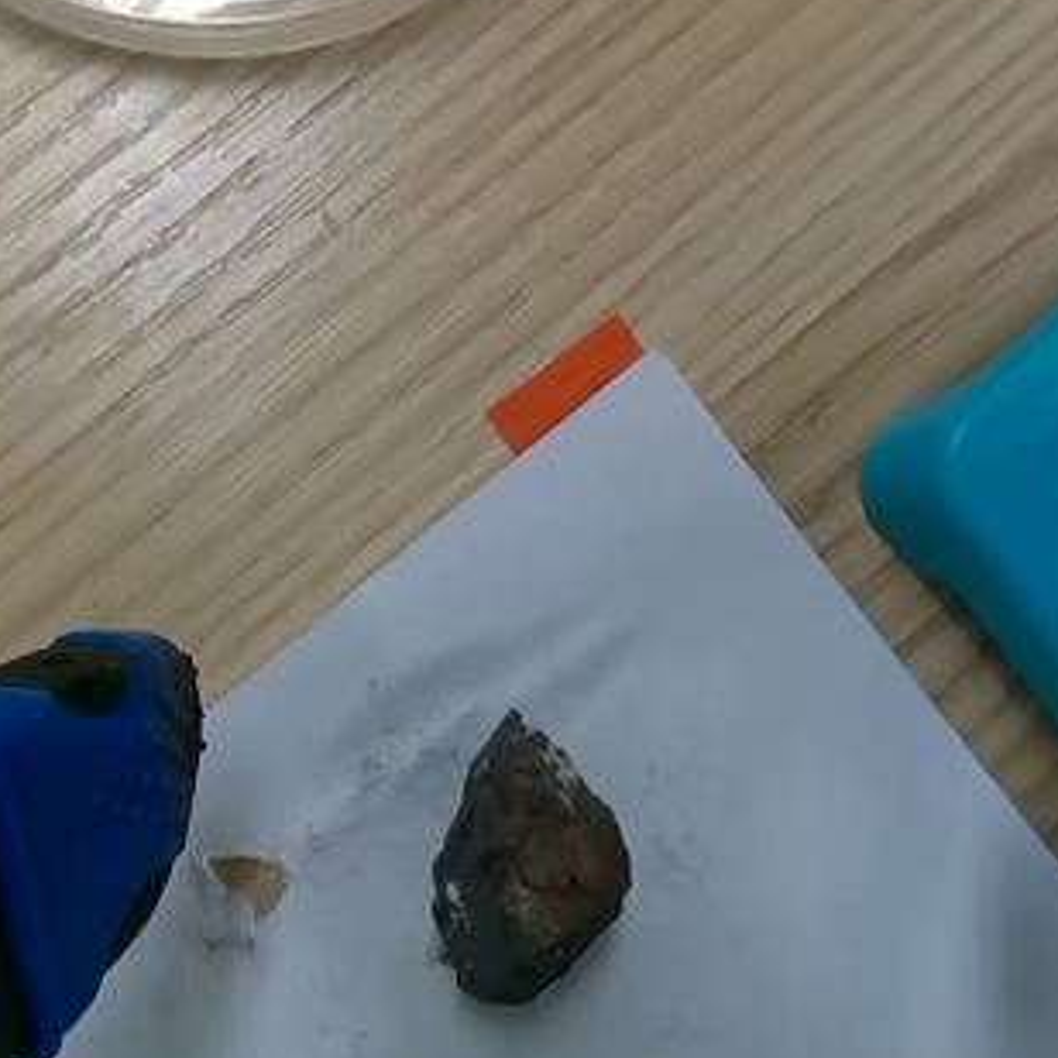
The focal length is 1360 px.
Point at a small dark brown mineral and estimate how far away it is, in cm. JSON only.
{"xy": [537, 867], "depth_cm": 13.0}
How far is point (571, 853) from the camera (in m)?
0.132
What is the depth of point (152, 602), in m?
0.145
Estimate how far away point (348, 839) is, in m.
0.146
